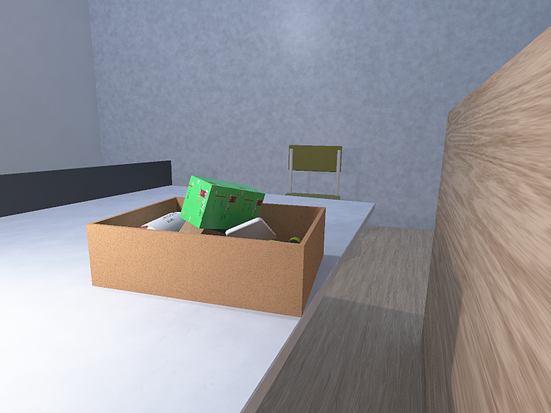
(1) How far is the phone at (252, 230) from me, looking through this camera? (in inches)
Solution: approx. 27.1 inches
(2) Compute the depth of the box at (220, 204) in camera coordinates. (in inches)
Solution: approx. 25.5 inches
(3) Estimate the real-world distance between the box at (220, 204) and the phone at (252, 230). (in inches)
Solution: approx. 3.6 inches
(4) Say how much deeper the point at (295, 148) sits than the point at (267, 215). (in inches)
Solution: approx. 73.3 inches
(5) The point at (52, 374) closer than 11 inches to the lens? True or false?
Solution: false
